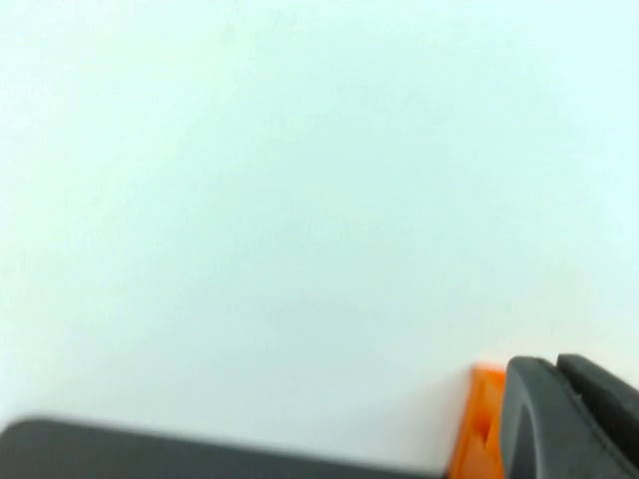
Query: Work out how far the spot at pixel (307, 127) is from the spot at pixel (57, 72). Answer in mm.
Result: Roughly 222 mm
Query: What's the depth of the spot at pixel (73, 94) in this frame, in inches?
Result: Roughly 21.0 in
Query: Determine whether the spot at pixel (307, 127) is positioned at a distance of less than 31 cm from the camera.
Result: No
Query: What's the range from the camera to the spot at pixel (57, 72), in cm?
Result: Roughly 52.8 cm
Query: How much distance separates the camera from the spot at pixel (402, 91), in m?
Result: Roughly 0.557 m
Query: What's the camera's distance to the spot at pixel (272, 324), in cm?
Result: Roughly 60.7 cm
